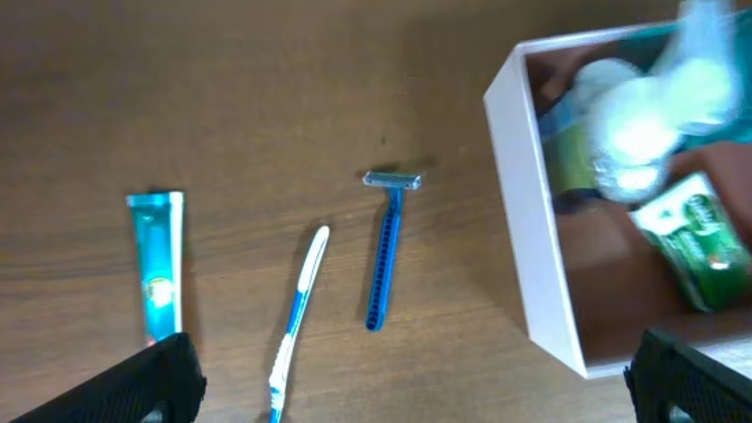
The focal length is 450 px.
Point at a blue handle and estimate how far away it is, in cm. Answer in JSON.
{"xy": [385, 258], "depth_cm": 32.5}
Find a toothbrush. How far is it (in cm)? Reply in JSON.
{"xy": [305, 279], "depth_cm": 31.6}
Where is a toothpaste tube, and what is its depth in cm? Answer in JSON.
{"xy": [157, 208], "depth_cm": 31.6}
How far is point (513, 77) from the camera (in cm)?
26.8
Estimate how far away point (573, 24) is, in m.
0.36
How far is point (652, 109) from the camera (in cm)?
20.2
